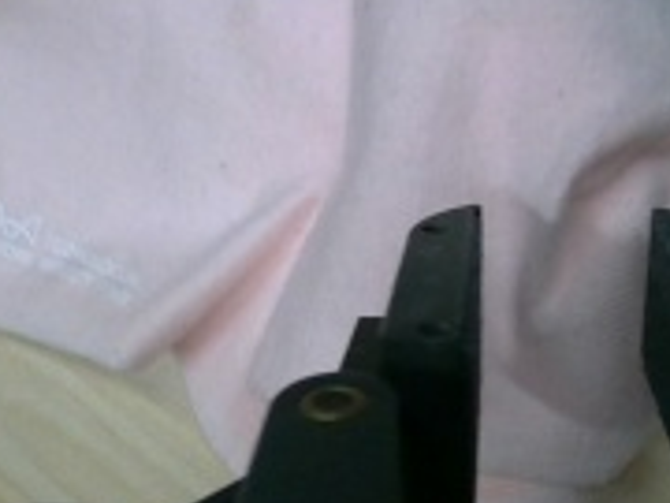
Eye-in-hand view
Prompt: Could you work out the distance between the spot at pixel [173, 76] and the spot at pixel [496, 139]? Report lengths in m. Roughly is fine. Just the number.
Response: 0.08

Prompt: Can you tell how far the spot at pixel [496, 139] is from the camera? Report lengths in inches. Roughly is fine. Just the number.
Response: 4

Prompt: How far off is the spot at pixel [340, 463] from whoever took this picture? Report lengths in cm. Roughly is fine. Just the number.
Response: 6

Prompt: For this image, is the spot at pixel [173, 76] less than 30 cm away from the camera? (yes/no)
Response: Yes.

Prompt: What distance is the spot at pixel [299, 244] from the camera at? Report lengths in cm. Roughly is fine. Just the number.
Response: 15

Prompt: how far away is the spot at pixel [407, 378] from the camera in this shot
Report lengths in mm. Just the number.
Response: 72

